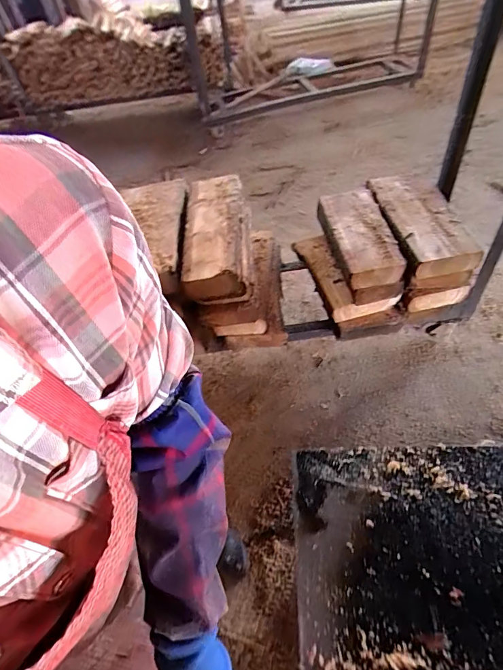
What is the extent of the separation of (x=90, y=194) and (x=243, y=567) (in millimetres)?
1259

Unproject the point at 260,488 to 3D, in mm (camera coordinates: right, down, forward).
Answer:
(32, 531, 1332)

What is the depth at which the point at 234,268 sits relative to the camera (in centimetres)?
112.4

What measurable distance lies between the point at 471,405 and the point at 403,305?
1.530 ft

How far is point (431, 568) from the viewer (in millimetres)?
467

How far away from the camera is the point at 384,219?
4.633 feet

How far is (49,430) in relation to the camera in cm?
21.0

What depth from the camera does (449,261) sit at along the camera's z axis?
126.8cm

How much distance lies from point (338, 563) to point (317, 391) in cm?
109.8

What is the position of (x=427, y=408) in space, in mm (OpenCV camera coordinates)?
(665, 279, 1461)

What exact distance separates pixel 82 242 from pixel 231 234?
107.1cm

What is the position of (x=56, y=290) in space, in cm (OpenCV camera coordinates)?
(-10.0, -2.3, 19.7)

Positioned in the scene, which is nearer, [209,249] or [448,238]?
[209,249]

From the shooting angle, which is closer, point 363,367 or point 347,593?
point 347,593

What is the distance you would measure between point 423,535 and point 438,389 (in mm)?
1141

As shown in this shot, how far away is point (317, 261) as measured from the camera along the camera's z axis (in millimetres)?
1561

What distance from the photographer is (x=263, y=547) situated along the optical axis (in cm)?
120.4

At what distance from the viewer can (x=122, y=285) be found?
0.221 m

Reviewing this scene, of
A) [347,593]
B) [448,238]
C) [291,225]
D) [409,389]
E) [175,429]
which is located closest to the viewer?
[175,429]

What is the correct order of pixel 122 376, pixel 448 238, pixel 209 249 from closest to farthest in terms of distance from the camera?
pixel 122 376
pixel 209 249
pixel 448 238

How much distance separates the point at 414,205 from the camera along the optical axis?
145.3 centimetres

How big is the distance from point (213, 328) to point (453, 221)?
940 millimetres

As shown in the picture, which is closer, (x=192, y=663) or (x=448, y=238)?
(x=192, y=663)
